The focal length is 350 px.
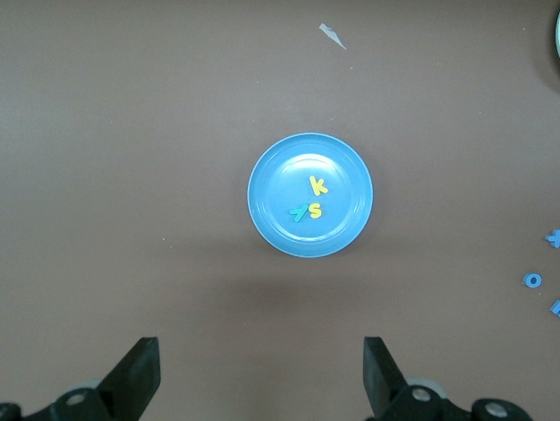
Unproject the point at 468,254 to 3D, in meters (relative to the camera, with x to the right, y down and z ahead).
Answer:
(0.316, 0.074, 0.573)

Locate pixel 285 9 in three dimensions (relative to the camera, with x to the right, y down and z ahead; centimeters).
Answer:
(0.9, -31.4, 54.2)

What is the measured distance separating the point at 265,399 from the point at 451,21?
70.2cm

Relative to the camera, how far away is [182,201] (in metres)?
0.581

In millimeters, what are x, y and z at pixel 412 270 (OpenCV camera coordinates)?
(224, 102, 580)

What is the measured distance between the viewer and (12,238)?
59.8 cm

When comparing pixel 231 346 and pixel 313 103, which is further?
pixel 231 346

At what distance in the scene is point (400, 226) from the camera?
57.2cm

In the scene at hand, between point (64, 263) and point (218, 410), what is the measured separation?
1.233 ft

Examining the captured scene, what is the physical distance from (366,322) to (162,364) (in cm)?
36.7

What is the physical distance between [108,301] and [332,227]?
40.9 cm

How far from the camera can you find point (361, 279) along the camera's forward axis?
584mm

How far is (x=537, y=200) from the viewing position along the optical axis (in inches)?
22.04

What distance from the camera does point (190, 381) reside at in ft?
2.018

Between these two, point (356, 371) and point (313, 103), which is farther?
point (356, 371)

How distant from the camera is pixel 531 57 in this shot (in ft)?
1.761

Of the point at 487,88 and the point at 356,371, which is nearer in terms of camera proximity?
the point at 487,88

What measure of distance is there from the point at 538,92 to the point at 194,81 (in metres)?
0.547

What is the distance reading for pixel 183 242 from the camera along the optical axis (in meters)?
0.588

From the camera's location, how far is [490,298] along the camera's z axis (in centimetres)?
58.0

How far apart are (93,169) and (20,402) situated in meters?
0.449
